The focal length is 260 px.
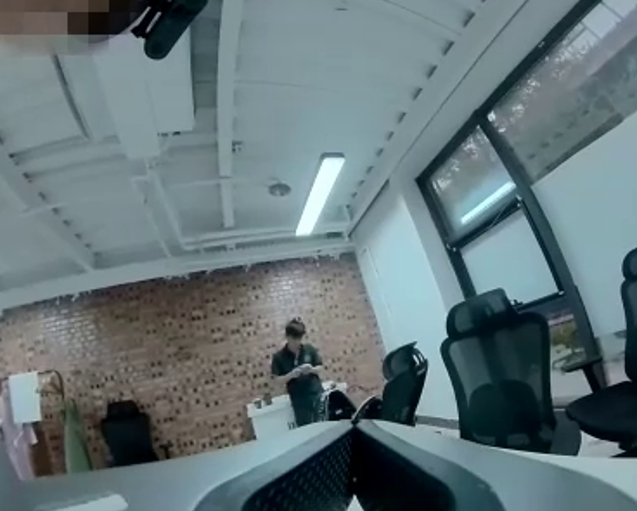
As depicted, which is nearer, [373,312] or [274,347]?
[274,347]

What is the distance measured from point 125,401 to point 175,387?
1.759 feet

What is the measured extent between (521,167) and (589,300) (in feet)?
3.571

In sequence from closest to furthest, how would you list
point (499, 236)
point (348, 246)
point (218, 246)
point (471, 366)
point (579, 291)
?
1. point (471, 366)
2. point (579, 291)
3. point (499, 236)
4. point (218, 246)
5. point (348, 246)

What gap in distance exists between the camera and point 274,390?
8.456 ft

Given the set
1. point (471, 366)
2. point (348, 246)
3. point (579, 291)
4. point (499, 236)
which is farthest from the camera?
point (348, 246)

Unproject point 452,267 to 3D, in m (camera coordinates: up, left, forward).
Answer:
(-0.091, -1.254, 2.253)

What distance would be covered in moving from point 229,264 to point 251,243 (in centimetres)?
39.6

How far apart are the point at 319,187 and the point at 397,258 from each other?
3.760 ft

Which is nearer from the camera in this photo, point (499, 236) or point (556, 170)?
point (556, 170)

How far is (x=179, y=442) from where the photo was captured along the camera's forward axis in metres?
2.107

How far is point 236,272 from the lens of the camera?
311.9cm

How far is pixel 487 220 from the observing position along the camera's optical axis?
6.167 ft

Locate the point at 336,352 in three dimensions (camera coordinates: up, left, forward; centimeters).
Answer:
(-114.4, -20.1, 294.1)

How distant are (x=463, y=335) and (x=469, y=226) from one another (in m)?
1.406

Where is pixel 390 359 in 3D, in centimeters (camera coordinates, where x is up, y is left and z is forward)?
(-49.7, -34.0, 115.2)

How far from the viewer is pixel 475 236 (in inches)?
80.54

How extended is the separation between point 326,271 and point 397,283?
102.0 cm

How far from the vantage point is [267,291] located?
3103 mm

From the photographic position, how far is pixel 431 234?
7.773 feet

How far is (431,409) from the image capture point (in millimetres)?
2317

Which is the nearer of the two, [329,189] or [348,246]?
[329,189]

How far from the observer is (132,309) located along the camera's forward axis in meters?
2.614
